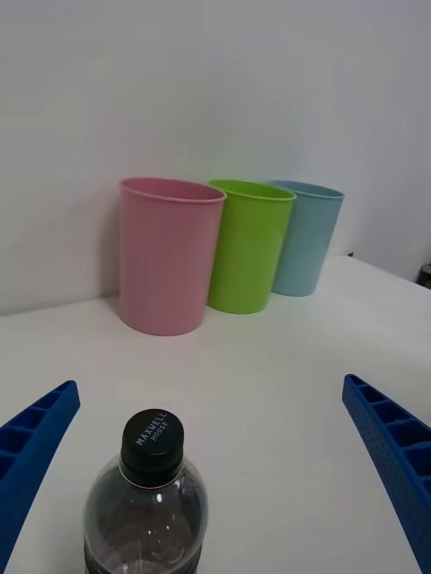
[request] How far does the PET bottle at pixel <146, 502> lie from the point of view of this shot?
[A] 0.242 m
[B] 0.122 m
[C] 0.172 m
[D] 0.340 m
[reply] [C] 0.172 m
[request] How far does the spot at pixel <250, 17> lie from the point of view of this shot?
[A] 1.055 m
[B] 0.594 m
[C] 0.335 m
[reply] [B] 0.594 m
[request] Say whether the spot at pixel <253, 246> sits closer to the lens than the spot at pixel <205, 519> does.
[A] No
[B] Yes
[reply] [A] No
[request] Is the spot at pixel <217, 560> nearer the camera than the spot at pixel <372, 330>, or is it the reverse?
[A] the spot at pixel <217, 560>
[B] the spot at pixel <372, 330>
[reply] [A] the spot at pixel <217, 560>
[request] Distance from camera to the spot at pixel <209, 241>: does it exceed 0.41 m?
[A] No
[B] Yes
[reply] [B] Yes
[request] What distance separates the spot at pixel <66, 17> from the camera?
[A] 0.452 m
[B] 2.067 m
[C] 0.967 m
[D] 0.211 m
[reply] [A] 0.452 m
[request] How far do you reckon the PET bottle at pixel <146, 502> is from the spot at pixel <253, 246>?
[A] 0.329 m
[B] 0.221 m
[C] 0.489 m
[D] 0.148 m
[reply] [C] 0.489 m
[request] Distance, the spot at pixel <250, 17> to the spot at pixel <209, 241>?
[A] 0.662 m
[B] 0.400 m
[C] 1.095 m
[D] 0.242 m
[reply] [B] 0.400 m
